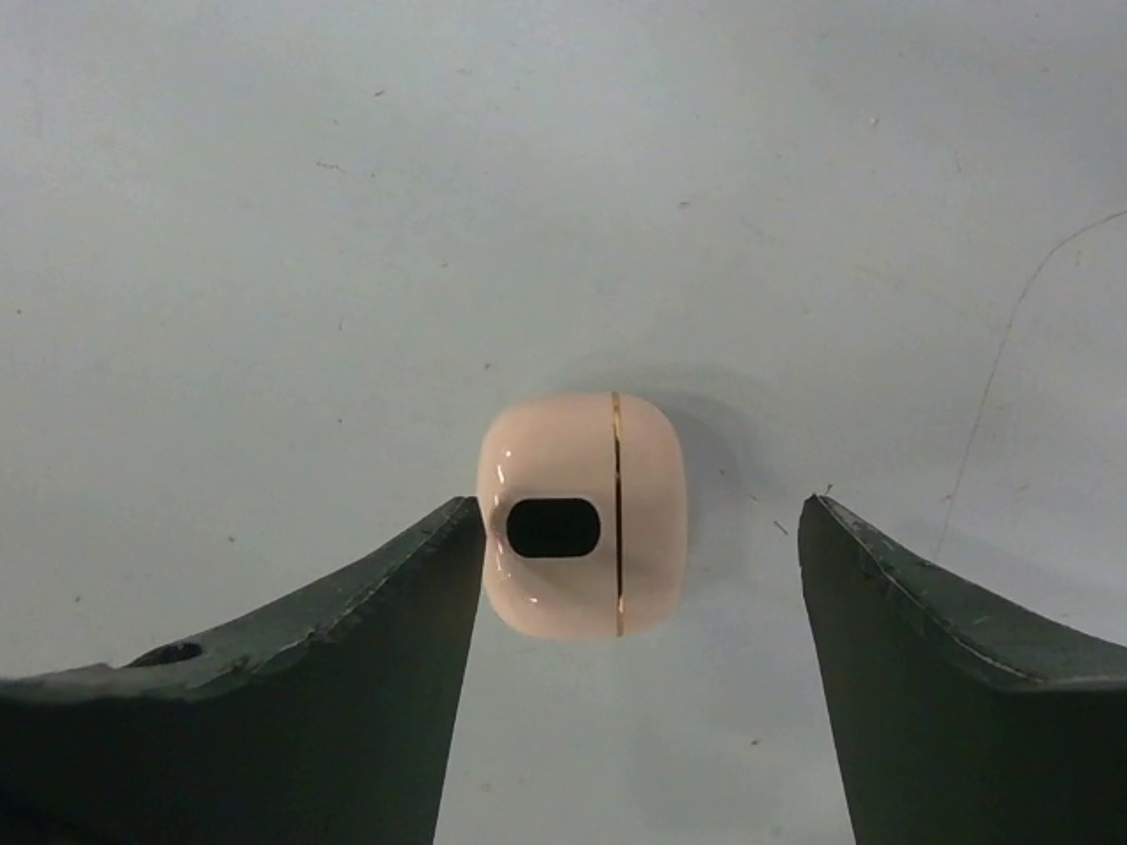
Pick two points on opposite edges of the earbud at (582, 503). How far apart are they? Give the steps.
Real size: about 5.2 cm
Endpoints: (577, 394), (589, 639)
Size in the image = sqrt((589 - 577)^2 + (639 - 394)^2) = 245 px
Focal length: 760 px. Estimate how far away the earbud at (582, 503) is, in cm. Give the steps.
Depth = focal length * real size / size in the image = 760 * 5.2 / 245 = 16.1 cm
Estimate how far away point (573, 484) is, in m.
0.15
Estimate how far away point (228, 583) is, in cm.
17.0
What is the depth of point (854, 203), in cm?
17.7
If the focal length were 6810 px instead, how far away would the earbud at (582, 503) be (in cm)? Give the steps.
Depth = focal length * real size / size in the image = 6810 * 5.2 / 245 = 144.5 cm
